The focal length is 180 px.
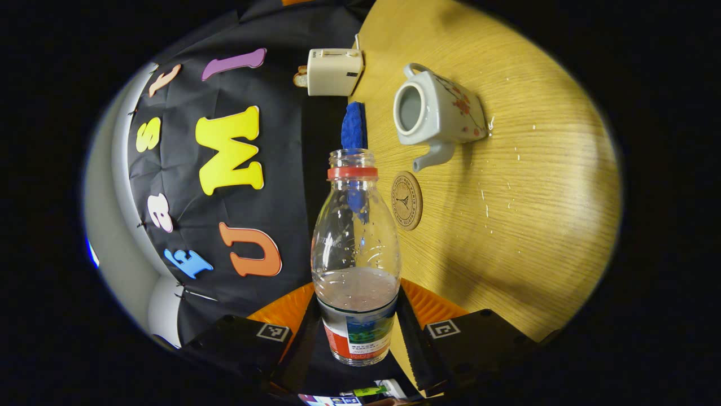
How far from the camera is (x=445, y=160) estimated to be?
139mm

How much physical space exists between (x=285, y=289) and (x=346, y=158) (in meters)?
0.782

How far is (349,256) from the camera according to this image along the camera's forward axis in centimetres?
9.4

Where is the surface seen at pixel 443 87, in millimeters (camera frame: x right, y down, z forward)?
(62, -99, 97)

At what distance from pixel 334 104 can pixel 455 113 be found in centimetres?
58.6

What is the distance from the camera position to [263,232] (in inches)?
23.79

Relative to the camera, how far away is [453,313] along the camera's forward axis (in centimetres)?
7.5

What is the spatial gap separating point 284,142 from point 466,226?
593 millimetres

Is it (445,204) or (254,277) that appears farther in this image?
(254,277)

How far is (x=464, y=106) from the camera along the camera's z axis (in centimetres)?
10.5

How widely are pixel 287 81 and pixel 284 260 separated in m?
0.796

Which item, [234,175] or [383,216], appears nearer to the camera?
[383,216]

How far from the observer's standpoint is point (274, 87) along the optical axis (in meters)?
0.472

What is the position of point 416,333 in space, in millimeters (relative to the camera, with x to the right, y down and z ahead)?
(28, 74, 63)

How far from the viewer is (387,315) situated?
3.86 inches

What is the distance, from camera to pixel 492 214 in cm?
13.8

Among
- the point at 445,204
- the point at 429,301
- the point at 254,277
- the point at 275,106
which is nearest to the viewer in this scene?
the point at 429,301

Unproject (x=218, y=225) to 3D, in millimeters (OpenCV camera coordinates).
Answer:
(-598, 102, 572)

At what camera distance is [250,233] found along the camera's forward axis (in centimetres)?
60.0

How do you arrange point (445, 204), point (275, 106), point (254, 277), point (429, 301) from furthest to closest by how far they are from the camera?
point (254, 277)
point (275, 106)
point (445, 204)
point (429, 301)

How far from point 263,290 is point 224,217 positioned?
41.0 cm

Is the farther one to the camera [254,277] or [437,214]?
[254,277]

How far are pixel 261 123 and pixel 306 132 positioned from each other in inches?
7.09
